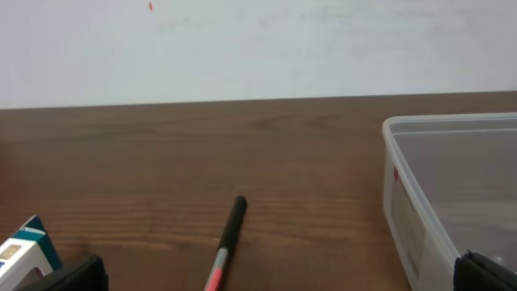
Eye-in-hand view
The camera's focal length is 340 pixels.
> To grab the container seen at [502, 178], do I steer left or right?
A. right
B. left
A.
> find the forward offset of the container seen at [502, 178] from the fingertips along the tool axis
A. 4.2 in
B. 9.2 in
B.
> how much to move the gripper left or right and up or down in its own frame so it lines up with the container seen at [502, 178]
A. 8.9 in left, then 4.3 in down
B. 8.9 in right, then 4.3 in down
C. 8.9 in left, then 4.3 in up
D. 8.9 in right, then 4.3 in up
B.
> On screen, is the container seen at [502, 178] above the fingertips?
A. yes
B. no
A.
